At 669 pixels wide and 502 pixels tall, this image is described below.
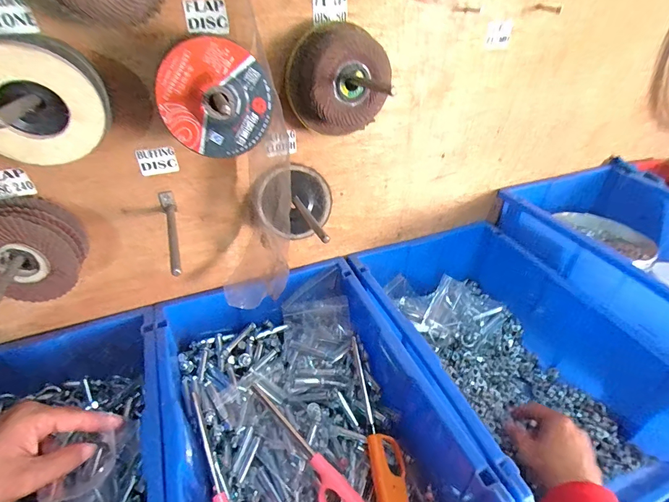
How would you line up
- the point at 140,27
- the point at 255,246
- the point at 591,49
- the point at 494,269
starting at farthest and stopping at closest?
the point at 494,269 → the point at 591,49 → the point at 255,246 → the point at 140,27

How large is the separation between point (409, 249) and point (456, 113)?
22.9 cm

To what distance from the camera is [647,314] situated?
19.63 inches

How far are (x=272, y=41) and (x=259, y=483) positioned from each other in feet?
1.692

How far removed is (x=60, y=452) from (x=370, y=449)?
33.1 cm

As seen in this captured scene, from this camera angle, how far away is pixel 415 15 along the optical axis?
44.6 cm

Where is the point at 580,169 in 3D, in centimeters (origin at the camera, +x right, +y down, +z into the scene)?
(48.1, -16.0, 72.7)

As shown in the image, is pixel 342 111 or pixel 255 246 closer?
pixel 342 111

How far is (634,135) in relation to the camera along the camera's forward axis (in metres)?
0.739

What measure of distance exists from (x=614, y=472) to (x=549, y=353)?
0.577ft

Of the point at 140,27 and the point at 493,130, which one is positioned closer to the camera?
the point at 140,27

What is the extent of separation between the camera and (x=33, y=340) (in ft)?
1.595

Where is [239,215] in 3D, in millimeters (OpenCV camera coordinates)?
(-128, -48, 502)

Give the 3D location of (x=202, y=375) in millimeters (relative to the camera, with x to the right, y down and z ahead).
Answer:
(-187, 177, 527)

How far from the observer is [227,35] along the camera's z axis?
38.4 centimetres

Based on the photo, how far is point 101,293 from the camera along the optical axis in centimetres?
49.6

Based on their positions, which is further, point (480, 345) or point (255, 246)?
point (480, 345)

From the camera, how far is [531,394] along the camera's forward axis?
585 millimetres

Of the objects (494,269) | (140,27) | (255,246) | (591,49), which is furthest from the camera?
(494,269)

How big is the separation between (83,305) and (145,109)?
0.907 feet

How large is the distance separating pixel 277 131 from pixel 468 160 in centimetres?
32.7

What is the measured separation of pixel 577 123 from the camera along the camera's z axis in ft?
2.150

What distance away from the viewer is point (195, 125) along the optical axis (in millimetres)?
328
